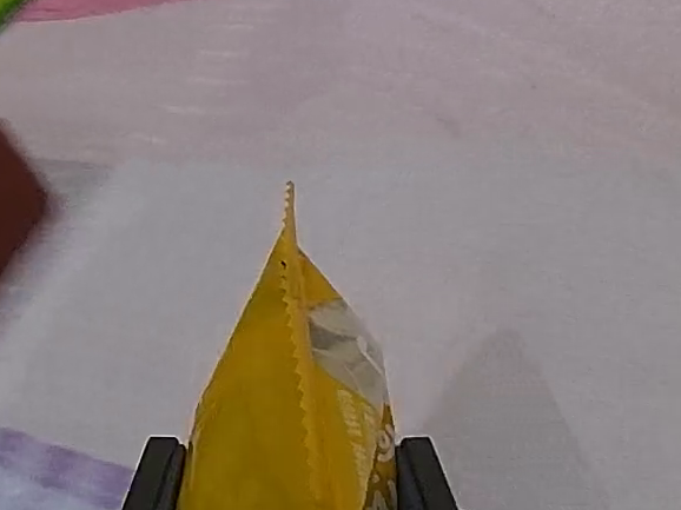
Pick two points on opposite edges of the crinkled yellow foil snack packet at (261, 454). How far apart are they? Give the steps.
Actual span ≈ 3.0 cm
Edge pixels: (188, 443), (393, 476)
Span in pixels = √((393 − 188)² + (476 − 443)²) = 208 px
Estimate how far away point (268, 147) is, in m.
0.259
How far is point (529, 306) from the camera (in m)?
0.180
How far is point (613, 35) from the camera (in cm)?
23.9
